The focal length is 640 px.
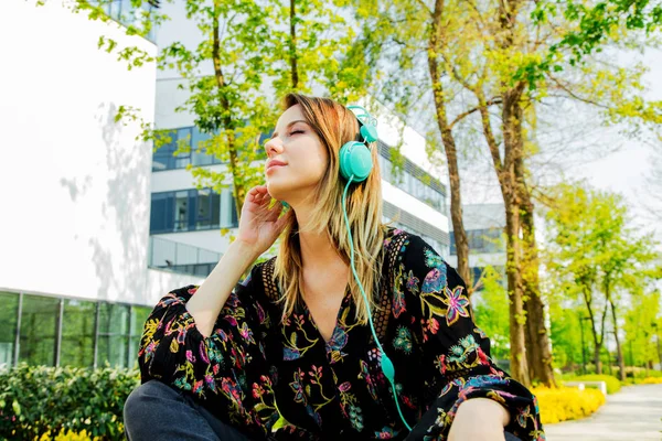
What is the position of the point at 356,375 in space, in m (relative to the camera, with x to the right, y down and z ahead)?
(0.09, 0.52, 2.12)

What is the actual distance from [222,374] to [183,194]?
28.2m

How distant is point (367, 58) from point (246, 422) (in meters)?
12.0

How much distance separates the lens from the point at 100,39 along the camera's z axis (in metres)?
9.56

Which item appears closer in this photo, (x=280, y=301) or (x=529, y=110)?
(x=280, y=301)

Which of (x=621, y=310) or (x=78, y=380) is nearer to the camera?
(x=78, y=380)

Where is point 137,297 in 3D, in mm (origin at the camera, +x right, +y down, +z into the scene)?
(-5870, 2325, 19344)

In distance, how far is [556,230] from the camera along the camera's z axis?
2417 centimetres

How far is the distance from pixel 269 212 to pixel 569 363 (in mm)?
50165

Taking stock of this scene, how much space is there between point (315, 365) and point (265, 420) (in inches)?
10.2

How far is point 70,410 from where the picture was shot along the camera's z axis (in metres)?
6.72

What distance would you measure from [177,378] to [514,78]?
6.51 metres

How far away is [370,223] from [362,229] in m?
0.04

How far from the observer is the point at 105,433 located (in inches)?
258

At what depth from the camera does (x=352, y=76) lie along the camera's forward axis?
9.69 m

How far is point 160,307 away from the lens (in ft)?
7.25

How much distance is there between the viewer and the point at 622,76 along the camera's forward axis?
12094 millimetres

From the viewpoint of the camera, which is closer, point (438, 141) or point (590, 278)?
point (438, 141)

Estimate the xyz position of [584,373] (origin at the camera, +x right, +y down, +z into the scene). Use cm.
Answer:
(1424, 859, 3588)

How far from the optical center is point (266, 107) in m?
10.3

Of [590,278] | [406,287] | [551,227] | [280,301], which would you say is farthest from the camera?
[590,278]

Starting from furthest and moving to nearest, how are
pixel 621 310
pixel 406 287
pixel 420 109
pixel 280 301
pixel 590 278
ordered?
pixel 621 310, pixel 590 278, pixel 420 109, pixel 280 301, pixel 406 287

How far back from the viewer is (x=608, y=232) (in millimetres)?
25859
